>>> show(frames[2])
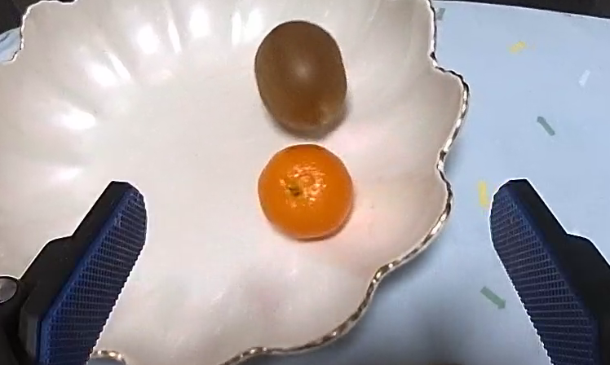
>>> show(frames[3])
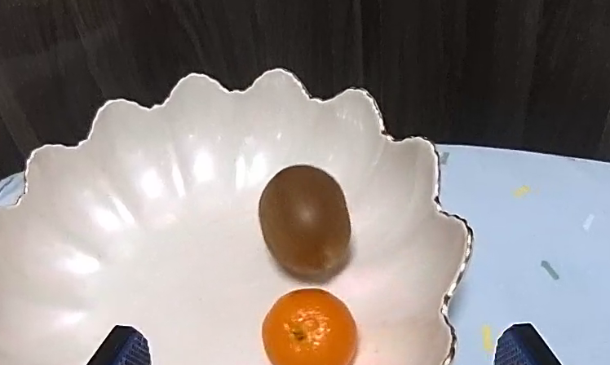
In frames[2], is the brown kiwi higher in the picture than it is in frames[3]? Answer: yes
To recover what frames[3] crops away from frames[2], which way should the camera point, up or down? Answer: down
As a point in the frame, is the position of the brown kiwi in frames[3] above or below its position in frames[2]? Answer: below
